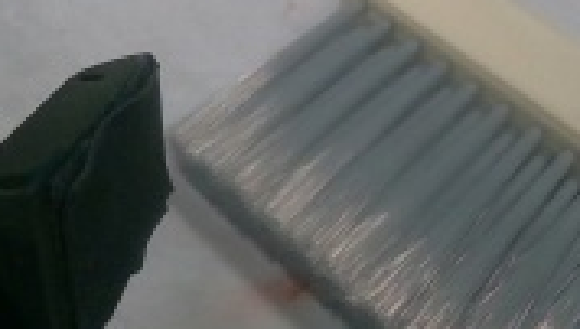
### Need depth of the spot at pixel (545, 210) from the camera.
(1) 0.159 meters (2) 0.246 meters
(1)

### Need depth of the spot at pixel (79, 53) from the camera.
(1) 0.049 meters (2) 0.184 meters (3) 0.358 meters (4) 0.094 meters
(2)

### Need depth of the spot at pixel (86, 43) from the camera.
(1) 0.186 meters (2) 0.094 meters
(1)

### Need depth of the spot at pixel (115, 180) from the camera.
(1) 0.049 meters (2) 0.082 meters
(2)

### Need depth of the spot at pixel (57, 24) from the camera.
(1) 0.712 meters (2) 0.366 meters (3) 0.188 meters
(3)

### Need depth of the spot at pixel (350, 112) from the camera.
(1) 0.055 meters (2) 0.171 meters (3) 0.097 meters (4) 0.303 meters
(2)

